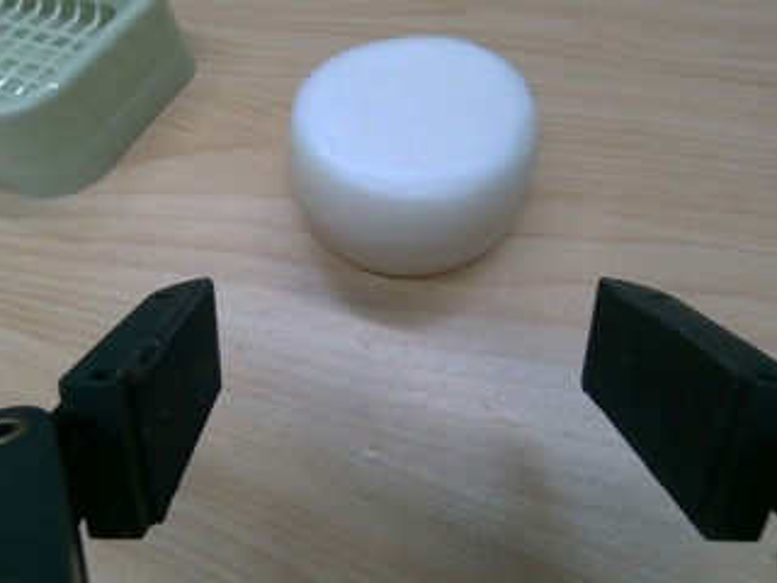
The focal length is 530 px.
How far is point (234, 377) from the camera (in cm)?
13.7
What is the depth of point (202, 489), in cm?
12.2
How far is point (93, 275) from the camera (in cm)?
15.7
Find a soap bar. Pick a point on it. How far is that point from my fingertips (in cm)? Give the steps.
Where the fingertips would meet: pixel (400, 322), depth ≈ 11.2 cm
Soap bar: pixel (411, 151), depth ≈ 12.4 cm
Forward = object depth - fingertip depth = 12.4 - 11.2 = 1.2 cm
Right of the fingertips ≈ 0.4 cm
Down from the fingertips ≈ -3.9 cm
Total distance = sqrt(forward^2 + right^2 + down^2) = sqrt(1.2^2 + 0.4^2 + (-3.9)^2) = 4.1 cm
